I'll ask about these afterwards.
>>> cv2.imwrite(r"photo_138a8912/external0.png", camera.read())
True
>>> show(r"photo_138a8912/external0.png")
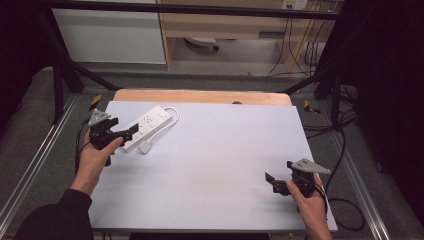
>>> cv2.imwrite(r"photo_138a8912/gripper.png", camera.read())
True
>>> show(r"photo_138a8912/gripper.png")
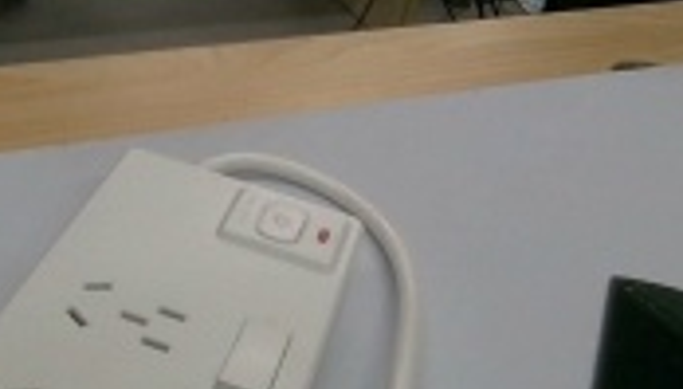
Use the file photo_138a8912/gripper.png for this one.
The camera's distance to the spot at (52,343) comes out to 21.6 centimetres.
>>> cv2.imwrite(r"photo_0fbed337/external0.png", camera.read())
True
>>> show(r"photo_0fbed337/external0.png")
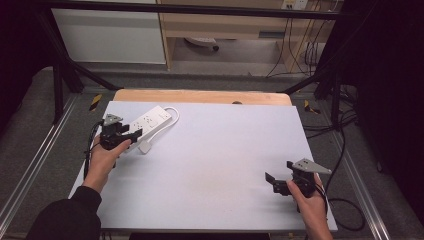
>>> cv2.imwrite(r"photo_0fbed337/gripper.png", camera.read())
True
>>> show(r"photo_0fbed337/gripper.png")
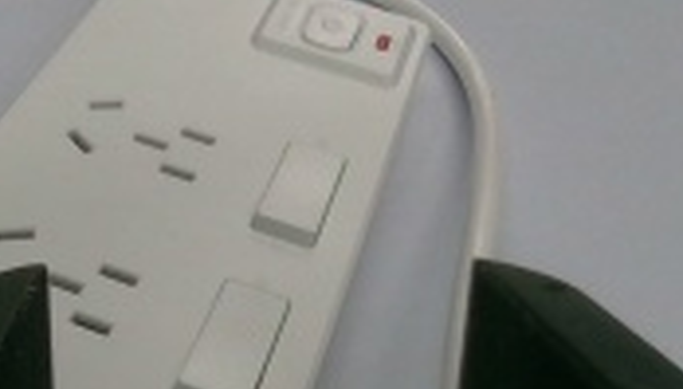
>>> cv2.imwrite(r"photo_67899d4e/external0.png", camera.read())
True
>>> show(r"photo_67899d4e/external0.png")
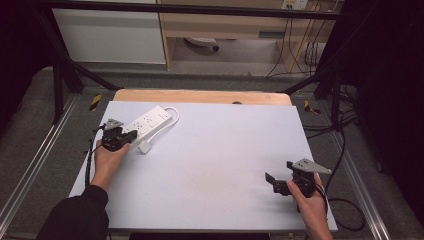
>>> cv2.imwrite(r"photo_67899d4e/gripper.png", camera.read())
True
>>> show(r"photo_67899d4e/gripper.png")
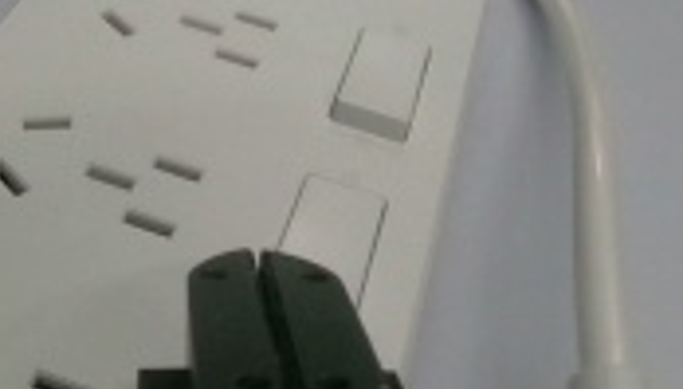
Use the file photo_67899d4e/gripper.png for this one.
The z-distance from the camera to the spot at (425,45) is 17.4 centimetres.
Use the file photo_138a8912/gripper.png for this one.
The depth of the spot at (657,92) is 46.9 centimetres.
